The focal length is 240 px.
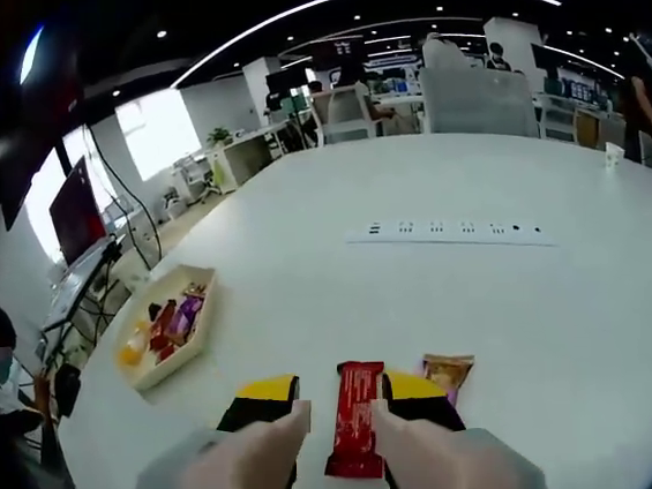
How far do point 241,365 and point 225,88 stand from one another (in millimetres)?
6655

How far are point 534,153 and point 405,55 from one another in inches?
240.51

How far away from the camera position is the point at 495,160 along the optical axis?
0.433 metres

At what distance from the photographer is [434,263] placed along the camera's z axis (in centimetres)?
24.7

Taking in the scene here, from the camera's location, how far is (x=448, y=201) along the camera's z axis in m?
0.343

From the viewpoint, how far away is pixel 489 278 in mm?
205

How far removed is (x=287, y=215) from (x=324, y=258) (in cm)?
17.5

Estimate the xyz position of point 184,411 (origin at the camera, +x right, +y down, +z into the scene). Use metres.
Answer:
(-0.148, 0.163, 0.172)

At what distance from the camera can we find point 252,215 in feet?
1.661

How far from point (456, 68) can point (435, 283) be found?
2.807 feet

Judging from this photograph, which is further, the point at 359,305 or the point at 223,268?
the point at 223,268

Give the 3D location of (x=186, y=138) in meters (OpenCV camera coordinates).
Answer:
(-3.015, -2.305, 4.271)

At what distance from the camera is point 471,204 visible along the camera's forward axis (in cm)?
31.8

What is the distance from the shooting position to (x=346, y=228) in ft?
1.155

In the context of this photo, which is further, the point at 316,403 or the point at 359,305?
the point at 359,305

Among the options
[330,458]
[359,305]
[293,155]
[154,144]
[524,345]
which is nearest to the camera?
[330,458]

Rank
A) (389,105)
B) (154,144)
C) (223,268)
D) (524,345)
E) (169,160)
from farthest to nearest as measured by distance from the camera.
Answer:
(169,160), (154,144), (389,105), (223,268), (524,345)

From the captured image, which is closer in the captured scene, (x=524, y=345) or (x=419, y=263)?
(x=524, y=345)

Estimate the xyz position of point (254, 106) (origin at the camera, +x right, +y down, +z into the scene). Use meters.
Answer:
(-1.974, -3.754, 5.660)

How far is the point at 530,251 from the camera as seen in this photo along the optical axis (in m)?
0.211

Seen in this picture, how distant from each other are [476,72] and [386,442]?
1.016m

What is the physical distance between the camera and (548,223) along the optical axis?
234 millimetres

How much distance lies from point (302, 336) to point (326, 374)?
4.9 centimetres
